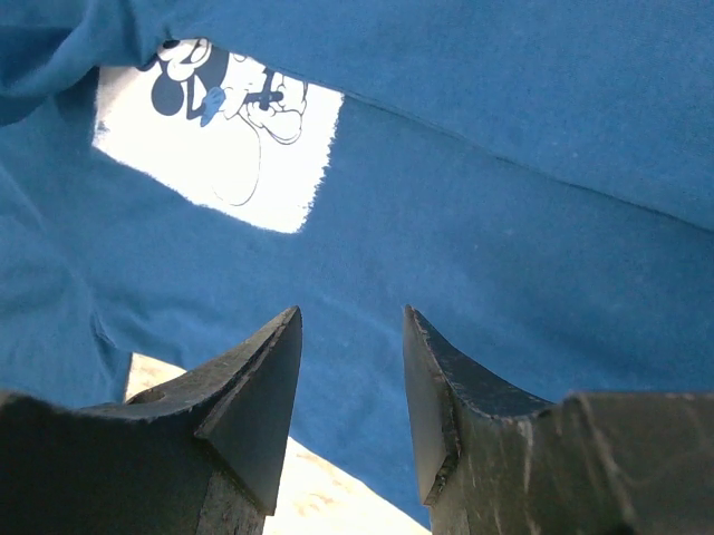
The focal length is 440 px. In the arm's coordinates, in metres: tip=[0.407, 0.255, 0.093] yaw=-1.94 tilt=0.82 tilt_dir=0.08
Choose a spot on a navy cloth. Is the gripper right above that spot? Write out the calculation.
Navy cloth: at (517, 188)
Going straight down, the gripper lands at: (421, 280)
Offset right in the picture ≈ 0.043 m
Offset up in the picture ≈ 0.044 m
Picture right, in the arm's axes = (cos(yaw), sin(yaw)) = (cos(-1.94), sin(-1.94)) = (-0.361, -0.933)
Picture up, in the arm's axes = (-sin(yaw), cos(yaw)) = (0.933, -0.361)
Move = offset right · picture right + offset up · picture up = 0.043 · (-0.361, -0.933) + 0.044 · (0.933, -0.361) = (0.026, -0.056) m
New position = tip + move = (0.407, 0.255) + (0.026, -0.056) = (0.433, 0.199) m
Length of the move = √(0.026² + (-0.056)²) = 0.062 m
Lined up (within 0.02 m)? 0.062 ≥ 0.02, so no
